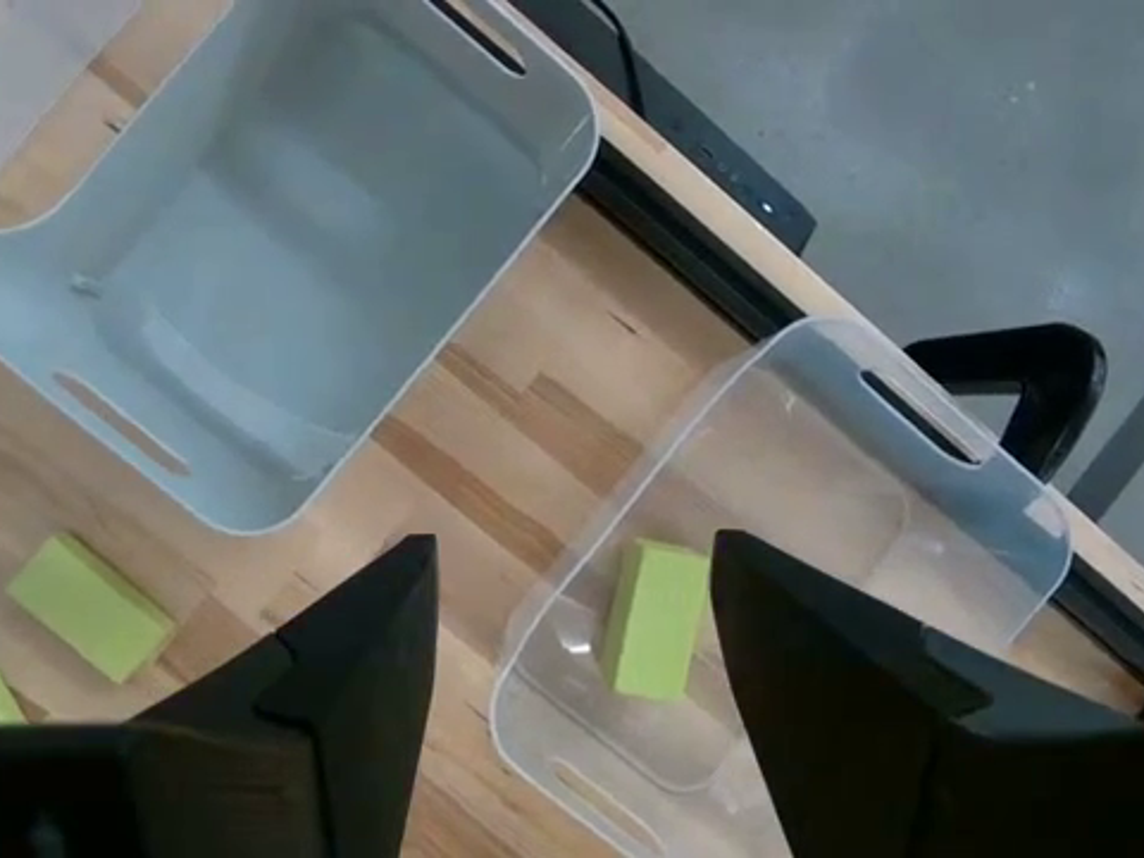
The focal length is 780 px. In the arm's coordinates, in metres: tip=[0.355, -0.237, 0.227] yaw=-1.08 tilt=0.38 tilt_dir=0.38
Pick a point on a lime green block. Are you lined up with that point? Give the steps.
Lime green block: at (72, 592)
Where the gripper would land: (514, 483)
Offset right in the image ≈ -0.186 m
Offset up in the image ≈ -0.046 m
Image right, in the arm's axes = (cos(yaw), sin(yaw)) = (cos(-1.08), sin(-1.08)) = (0.471, -0.882)
Image up, in the arm's axes = (-sin(yaw), cos(yaw)) = (0.882, 0.471)
Move = offset right · image right + offset up · image up = -0.186 · (0.471, -0.882) + (-0.046) · (0.882, 0.471) = (-0.128, 0.142) m
Goal = tip + move = (0.355, -0.237) + (-0.128, 0.142) = (0.227, -0.095) m
Length of the move = √((-0.128)² + 0.142²) = 0.191 m
Lined up (within 0.02 m)? 0.191 ≥ 0.02, so no
